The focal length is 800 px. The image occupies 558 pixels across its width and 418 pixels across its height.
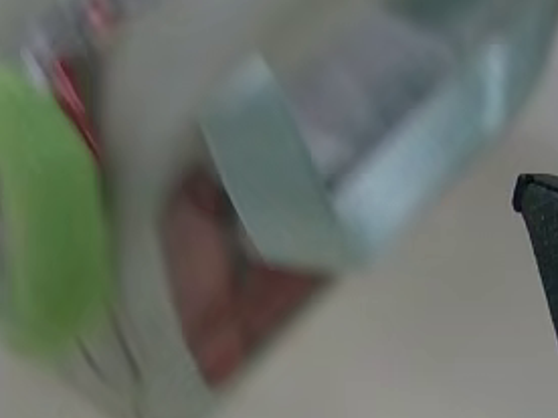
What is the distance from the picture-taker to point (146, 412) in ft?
0.834

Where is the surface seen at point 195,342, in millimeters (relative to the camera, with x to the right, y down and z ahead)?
(-26, 40, 244)

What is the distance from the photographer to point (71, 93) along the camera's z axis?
165 millimetres

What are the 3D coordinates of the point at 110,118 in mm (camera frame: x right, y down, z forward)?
(-36, -20, 167)

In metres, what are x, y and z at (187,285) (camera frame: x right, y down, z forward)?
(-0.025, 0.021, 0.218)

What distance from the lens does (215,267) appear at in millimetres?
228

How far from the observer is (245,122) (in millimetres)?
184

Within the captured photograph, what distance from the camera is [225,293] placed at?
0.243 m

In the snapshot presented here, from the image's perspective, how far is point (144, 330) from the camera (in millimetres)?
213

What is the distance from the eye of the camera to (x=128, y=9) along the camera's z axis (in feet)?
0.562

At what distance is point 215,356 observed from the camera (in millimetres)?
264

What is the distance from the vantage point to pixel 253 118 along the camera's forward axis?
185mm
